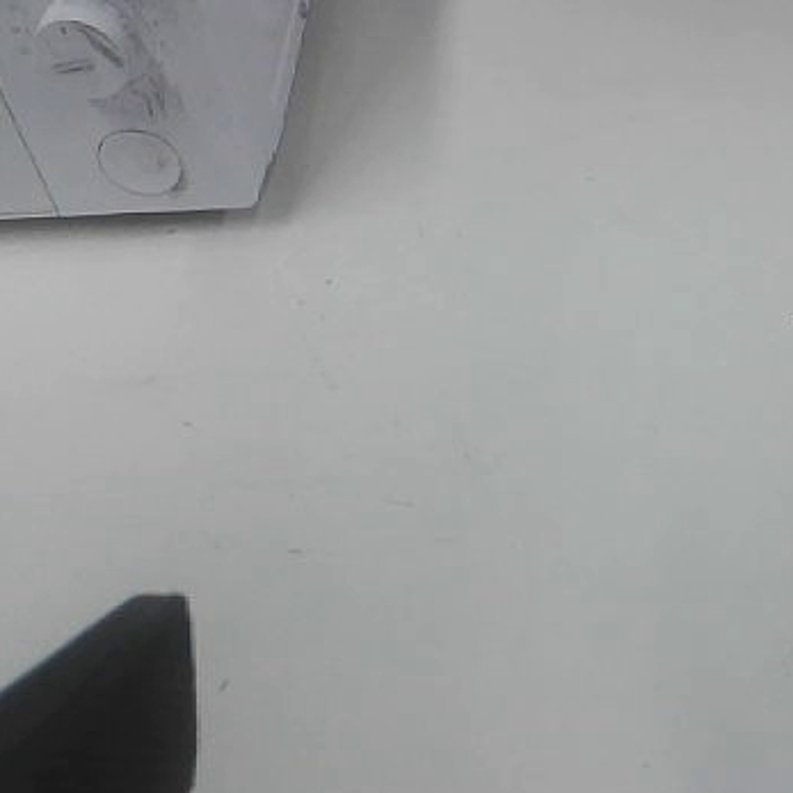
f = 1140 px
**Question:** Take the round button seen at (140, 163) as the reference point: in the frame, is the microwave seen at (44, 42) up or down from it? Answer in JSON.
**Answer:** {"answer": "up"}

**Question:** Is the width of the round button seen at (140, 163) under 20 millimeters? Answer in JSON.
**Answer:** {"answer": false}

